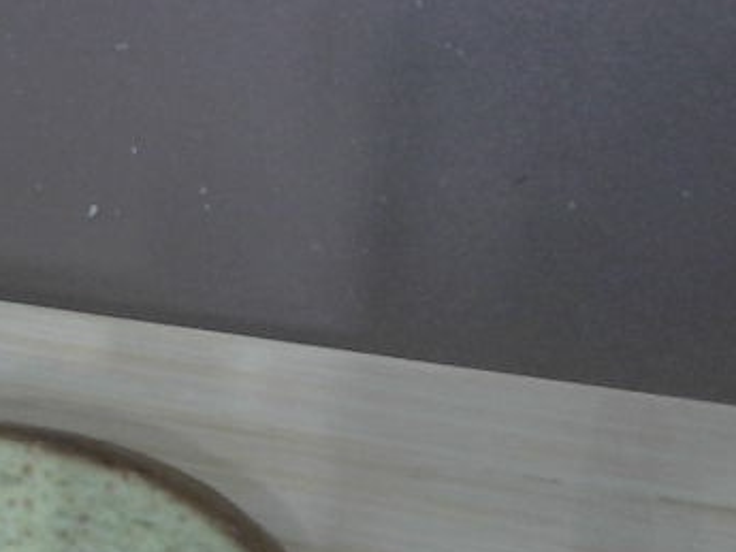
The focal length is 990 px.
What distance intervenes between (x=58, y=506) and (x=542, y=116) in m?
0.117

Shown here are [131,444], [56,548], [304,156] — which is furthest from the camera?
[304,156]

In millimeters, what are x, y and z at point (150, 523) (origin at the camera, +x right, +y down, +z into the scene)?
(-37, 42, 163)

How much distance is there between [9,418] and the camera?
0.187 m

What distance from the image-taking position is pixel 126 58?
0.699 ft

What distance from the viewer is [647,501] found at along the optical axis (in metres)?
0.170

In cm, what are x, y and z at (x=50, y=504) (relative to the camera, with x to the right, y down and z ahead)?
(-5.5, 3.9, 16.4)

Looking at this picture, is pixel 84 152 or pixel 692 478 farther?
pixel 84 152

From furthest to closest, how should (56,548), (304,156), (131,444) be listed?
(304,156) → (131,444) → (56,548)

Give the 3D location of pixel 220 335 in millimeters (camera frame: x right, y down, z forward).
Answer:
(-28, 11, 185)

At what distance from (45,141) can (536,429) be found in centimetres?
12.0

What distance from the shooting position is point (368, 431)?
0.178 m

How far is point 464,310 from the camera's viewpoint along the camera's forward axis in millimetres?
194

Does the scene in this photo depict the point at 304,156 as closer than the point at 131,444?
No

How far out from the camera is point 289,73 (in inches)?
8.17

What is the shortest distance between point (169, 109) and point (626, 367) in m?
0.106

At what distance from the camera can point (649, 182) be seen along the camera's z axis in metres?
0.194

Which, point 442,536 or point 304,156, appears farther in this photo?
point 304,156

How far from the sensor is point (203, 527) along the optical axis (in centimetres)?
16.2

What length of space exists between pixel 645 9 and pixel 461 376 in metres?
0.081

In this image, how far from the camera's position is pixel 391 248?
0.198 metres

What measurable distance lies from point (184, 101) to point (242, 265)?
3.8cm

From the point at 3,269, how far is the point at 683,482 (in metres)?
0.142
